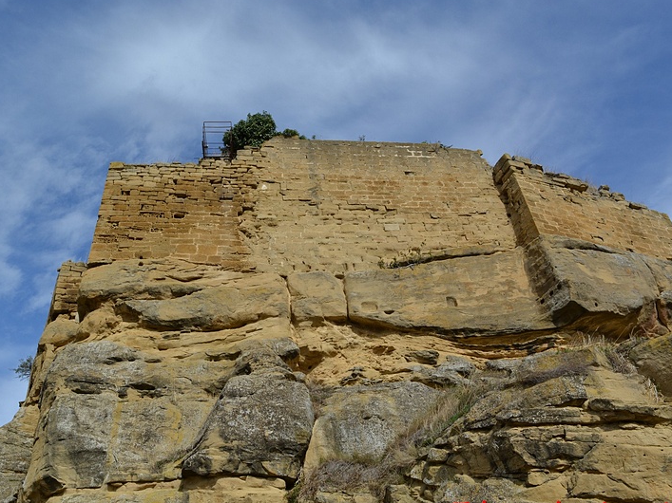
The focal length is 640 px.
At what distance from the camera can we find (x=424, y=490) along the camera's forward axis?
16.4 ft

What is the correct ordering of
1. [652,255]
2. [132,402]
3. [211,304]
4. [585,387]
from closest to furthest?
1. [585,387]
2. [132,402]
3. [211,304]
4. [652,255]

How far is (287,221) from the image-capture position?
8828 mm

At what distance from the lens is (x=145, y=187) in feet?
29.1

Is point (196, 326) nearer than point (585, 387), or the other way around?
point (585, 387)

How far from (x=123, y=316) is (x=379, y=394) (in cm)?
317

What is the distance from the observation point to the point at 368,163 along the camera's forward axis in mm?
9759

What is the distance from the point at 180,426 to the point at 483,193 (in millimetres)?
5704

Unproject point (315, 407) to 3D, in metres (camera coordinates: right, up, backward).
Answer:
(-0.22, -1.62, -6.61)

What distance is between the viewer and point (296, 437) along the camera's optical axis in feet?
19.1

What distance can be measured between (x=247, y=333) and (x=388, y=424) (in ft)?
6.67

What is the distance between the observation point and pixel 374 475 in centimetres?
546

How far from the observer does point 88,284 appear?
766 centimetres

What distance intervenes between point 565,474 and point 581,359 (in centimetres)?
159

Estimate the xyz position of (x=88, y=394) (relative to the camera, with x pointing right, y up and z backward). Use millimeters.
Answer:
(-2499, -1446, -6403)

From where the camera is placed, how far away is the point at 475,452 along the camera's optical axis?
4.90m

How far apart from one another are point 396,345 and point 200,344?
7.60ft

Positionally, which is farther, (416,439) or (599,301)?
(599,301)

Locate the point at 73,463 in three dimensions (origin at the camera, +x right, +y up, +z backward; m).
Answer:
(-2.39, -1.94, -5.77)

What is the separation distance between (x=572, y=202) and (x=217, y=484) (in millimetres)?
6720

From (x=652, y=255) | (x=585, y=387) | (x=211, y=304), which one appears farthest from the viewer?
(x=652, y=255)

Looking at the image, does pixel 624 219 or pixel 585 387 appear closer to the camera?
pixel 585 387

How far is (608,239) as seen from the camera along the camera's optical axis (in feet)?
30.4
